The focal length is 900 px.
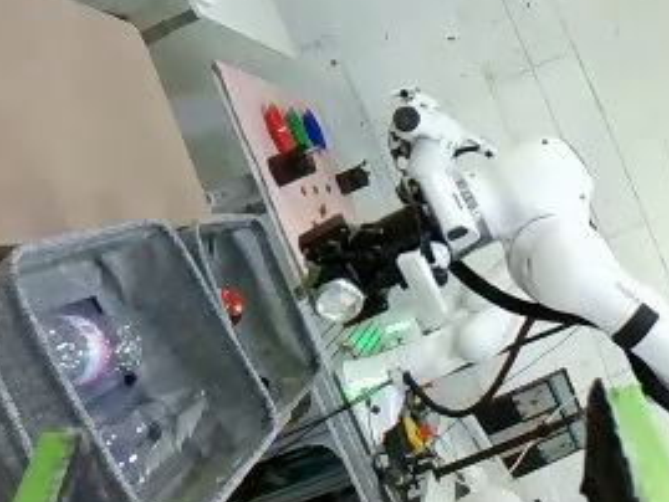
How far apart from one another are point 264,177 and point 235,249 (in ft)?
3.44

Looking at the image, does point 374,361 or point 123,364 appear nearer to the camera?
point 123,364

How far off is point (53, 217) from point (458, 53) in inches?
121.60

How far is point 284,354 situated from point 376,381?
1188 millimetres

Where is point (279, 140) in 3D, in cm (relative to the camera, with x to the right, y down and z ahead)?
(-15.0, -30.4, 247.2)

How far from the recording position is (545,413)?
128.85 inches

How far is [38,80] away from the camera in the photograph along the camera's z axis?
849mm

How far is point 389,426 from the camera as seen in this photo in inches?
97.09

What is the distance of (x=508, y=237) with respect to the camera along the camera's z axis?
967mm

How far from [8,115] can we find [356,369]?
67.05 inches

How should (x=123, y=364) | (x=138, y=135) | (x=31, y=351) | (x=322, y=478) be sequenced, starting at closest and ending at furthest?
(x=31, y=351)
(x=123, y=364)
(x=138, y=135)
(x=322, y=478)

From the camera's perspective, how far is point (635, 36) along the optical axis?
354.7cm

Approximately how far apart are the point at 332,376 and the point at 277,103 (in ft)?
2.75

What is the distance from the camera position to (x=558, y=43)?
3600mm

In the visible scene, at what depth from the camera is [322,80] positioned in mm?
3735

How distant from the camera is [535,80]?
3.63 m

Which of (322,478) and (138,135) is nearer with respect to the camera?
(138,135)

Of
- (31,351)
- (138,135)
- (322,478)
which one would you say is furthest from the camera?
(322,478)

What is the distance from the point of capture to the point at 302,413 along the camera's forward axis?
2213mm

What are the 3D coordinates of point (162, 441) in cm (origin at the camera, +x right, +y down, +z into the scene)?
(-15.4, 17.4, 79.8)

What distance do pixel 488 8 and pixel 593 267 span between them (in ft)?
9.60

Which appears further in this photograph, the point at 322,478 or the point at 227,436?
the point at 322,478

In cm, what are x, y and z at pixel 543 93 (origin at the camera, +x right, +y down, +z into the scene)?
(86.8, -64.5, 362.7)
